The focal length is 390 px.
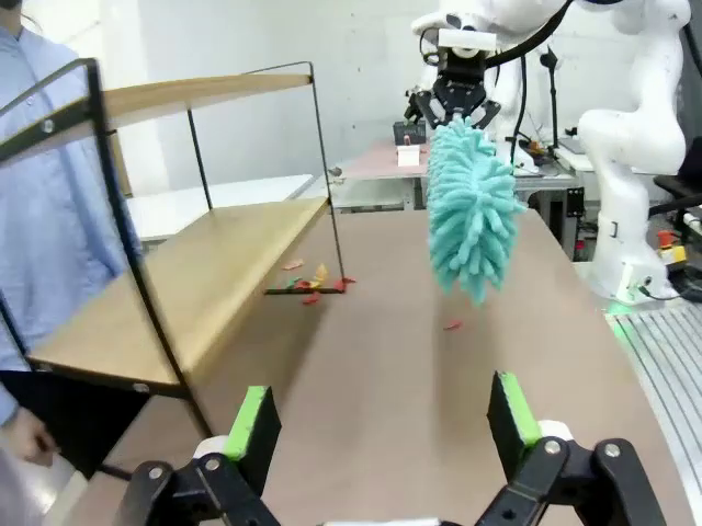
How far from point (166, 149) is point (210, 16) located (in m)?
1.037

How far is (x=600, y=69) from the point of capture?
8.329ft

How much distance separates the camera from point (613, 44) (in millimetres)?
2403

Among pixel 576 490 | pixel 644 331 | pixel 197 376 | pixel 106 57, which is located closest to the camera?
pixel 576 490

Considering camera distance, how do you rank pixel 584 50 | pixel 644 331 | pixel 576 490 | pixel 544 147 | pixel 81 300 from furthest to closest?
pixel 584 50, pixel 544 147, pixel 644 331, pixel 81 300, pixel 576 490

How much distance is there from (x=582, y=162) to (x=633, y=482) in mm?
2039

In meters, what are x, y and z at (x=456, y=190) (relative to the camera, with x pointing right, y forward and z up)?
(0.064, 0.251, 0.062)

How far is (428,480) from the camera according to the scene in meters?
0.318

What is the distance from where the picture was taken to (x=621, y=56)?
7.992 feet

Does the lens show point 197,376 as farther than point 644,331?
No

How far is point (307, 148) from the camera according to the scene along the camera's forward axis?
334.4cm

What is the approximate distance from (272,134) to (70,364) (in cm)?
311.6

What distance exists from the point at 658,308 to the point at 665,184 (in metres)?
1.908

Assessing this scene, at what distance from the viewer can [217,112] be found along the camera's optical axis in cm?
226.4

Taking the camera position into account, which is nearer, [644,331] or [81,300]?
[81,300]

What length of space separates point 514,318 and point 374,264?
284 mm

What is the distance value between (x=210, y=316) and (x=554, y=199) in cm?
192.2

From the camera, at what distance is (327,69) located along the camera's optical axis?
2.997m

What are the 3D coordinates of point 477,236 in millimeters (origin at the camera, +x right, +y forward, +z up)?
(74, 239, 30)

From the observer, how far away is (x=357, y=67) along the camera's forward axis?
2961mm

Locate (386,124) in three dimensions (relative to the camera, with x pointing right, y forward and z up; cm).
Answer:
(23.0, 314.5, 133.9)

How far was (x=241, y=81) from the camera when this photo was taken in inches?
12.09

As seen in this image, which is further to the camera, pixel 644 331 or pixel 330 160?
pixel 330 160
